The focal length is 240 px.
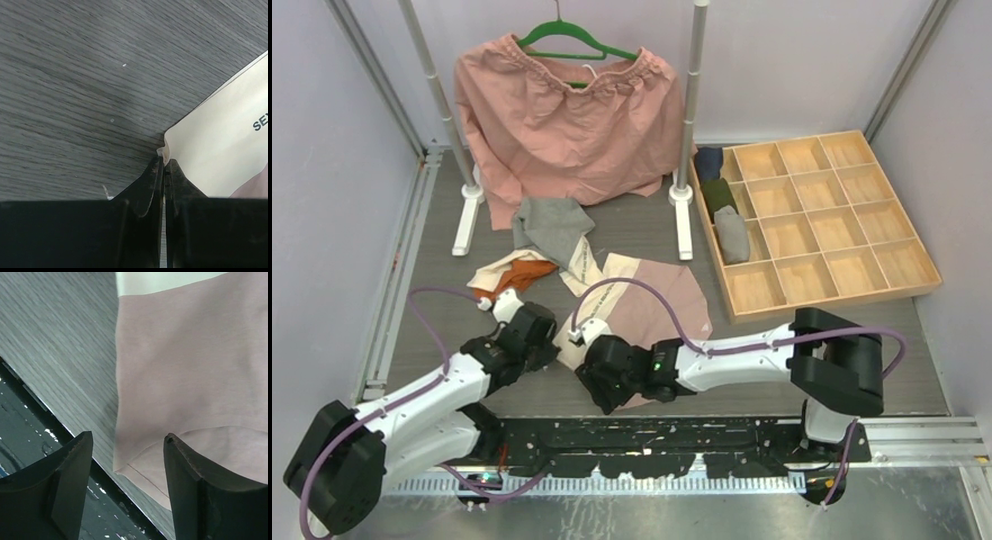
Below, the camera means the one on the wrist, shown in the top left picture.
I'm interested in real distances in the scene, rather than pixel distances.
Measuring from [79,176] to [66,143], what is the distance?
0.068 ft

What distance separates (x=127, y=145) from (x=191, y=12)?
0.082 meters

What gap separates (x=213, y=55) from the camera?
0.450 ft

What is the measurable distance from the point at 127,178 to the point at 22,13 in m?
0.098

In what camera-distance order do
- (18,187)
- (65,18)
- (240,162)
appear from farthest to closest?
(240,162)
(18,187)
(65,18)

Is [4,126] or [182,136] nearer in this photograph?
[4,126]

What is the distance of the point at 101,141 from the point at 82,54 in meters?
0.046

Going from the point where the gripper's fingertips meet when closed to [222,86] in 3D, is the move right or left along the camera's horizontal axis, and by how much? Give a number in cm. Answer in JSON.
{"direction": "right", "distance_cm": 3.7}

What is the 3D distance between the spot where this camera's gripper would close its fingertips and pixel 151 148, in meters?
0.012

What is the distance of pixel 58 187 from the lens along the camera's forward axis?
0.461 ft

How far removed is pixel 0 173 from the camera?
13.1cm

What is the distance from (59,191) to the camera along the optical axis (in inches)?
5.57

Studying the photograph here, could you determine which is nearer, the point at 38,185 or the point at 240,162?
the point at 38,185

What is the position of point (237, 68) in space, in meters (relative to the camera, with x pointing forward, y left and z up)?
(0.144, -0.065, 0.041)

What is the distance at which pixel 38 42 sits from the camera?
116 millimetres

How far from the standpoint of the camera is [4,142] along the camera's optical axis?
0.415 feet

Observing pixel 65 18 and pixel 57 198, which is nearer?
pixel 65 18

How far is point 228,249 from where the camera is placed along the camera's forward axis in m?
0.029

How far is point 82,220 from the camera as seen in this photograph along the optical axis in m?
0.034

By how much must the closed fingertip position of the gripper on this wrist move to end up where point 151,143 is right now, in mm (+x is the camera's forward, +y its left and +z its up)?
(-2, 7, 13)

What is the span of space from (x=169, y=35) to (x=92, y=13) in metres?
0.040

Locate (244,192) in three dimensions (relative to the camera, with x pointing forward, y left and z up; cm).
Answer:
(17.5, -8.5, -4.5)

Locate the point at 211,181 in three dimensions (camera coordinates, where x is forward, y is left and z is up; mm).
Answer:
(164, -54, -34)

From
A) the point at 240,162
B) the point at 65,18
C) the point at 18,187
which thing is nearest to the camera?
the point at 65,18

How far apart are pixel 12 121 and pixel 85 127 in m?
0.034

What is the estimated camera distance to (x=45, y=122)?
0.128 meters
